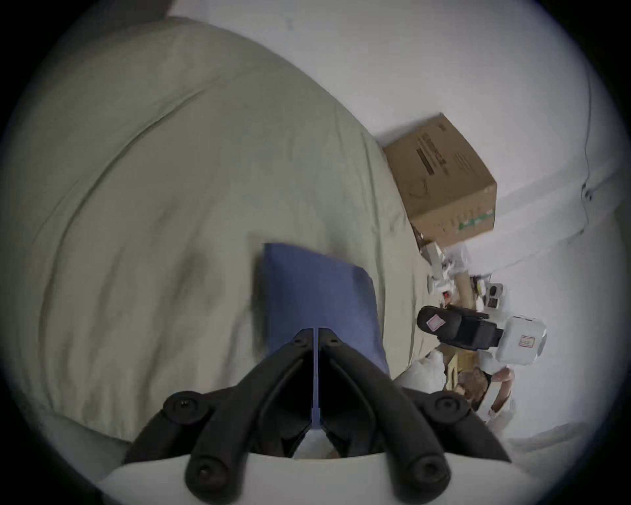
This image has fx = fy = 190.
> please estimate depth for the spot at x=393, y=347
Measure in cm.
35.3
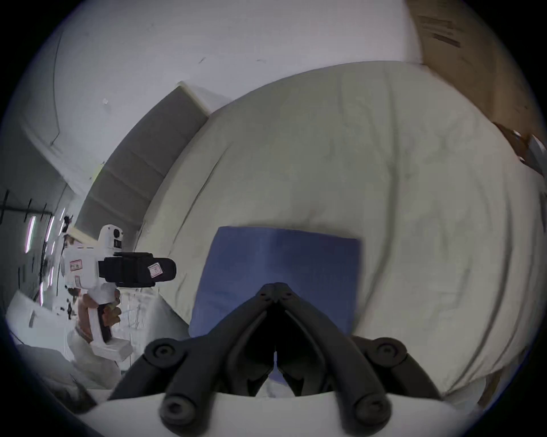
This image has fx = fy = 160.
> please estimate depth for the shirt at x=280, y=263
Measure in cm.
22.0
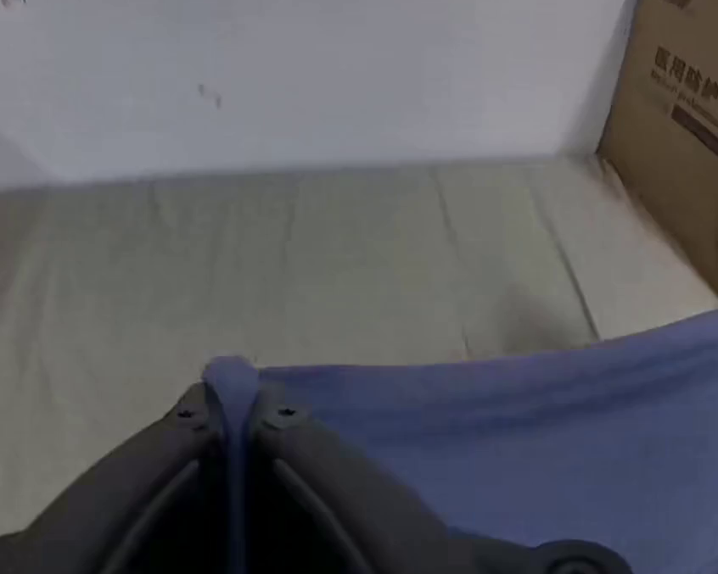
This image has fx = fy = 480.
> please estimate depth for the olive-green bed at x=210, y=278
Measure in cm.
70.3
